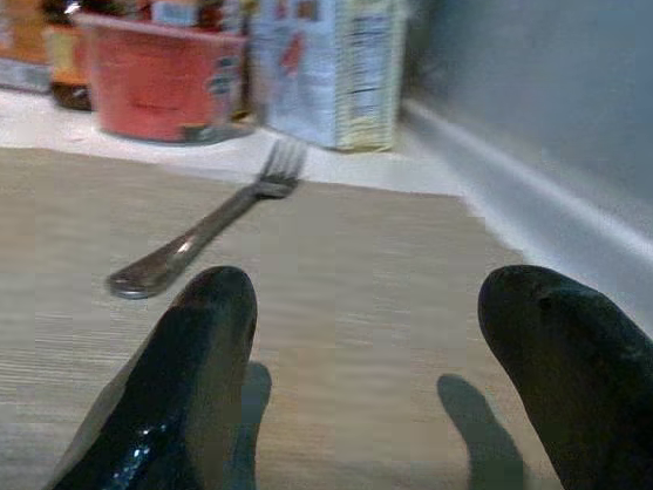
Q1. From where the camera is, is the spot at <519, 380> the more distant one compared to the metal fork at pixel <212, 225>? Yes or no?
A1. No.

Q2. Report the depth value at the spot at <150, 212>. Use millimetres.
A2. Around 240 mm.

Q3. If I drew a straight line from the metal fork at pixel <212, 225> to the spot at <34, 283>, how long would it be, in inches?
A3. Around 3.3 in.

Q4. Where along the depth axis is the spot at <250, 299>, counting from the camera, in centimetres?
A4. Around 9.9 cm.

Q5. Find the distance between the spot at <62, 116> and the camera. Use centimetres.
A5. Around 41.2 cm.

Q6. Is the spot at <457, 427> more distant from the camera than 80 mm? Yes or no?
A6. Yes.

